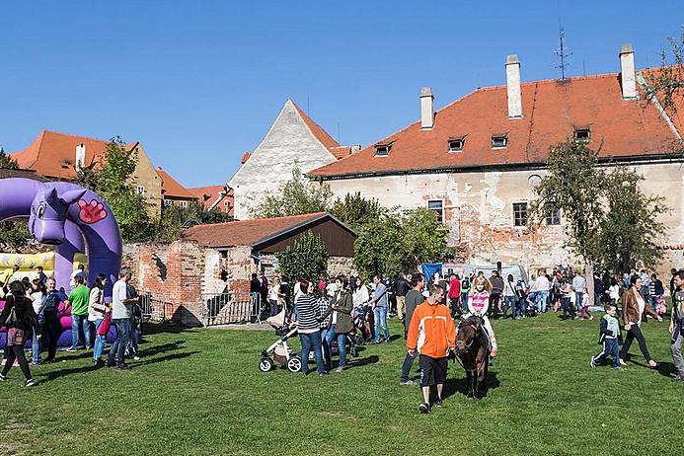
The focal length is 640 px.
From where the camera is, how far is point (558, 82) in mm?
42740

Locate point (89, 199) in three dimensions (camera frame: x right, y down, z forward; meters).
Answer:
(-6.38, -0.71, 15.97)

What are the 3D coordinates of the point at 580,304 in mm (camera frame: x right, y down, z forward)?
(8188, 2632, 22592)

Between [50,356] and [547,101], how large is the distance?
117 feet

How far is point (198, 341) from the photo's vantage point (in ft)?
54.8

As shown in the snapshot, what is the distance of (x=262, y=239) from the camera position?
24432mm

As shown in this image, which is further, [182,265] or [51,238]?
[182,265]

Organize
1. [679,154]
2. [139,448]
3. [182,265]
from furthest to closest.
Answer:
[679,154] > [182,265] > [139,448]

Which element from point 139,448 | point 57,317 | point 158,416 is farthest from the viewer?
point 57,317

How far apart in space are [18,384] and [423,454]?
7.26 metres

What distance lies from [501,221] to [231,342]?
1024 inches

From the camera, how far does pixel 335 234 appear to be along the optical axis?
2919 centimetres

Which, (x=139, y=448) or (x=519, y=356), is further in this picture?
(x=519, y=356)

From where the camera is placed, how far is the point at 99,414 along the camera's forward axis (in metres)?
8.65

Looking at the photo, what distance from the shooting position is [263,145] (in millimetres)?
50002

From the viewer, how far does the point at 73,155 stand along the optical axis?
2402 inches

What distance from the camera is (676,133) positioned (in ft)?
121

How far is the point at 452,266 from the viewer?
3075 centimetres

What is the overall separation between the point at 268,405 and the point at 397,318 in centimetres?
1398

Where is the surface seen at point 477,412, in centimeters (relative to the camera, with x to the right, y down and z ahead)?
(185, 252, 892)

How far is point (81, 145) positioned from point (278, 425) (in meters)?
58.7

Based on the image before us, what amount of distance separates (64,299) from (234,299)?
7404 mm

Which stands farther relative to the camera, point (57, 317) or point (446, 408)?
point (57, 317)
